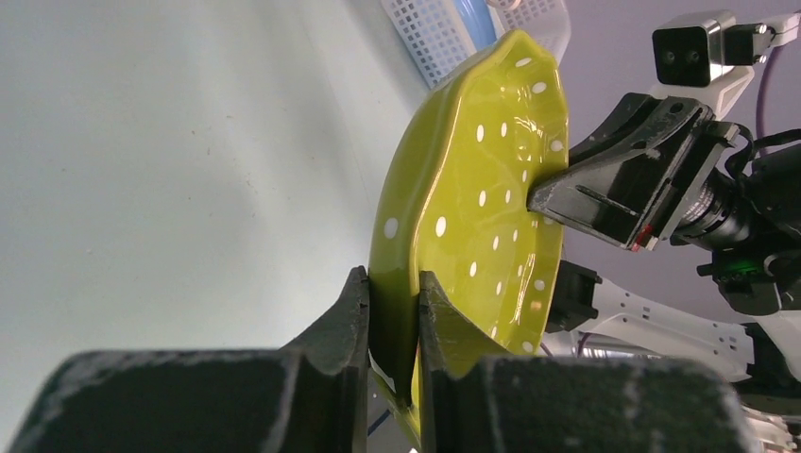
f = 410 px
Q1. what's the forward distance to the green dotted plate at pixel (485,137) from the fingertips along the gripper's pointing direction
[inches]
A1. About 2.8 inches.

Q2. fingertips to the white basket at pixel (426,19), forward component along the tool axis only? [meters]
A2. About 0.394 meters.

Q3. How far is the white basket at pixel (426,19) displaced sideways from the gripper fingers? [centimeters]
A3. 2.8 centimeters to the right.

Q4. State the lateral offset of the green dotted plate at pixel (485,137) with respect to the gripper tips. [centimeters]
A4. 3.9 centimeters to the right.

